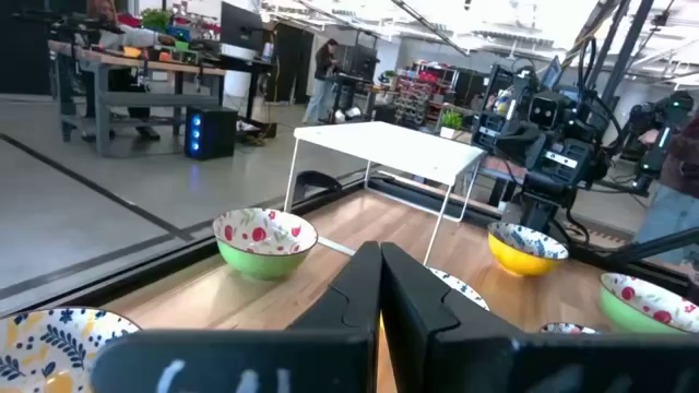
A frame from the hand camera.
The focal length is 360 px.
gripper advance to level with the bowl at <265, 236> (millimeters): 318
left or right the bowl at <265, 236>: left
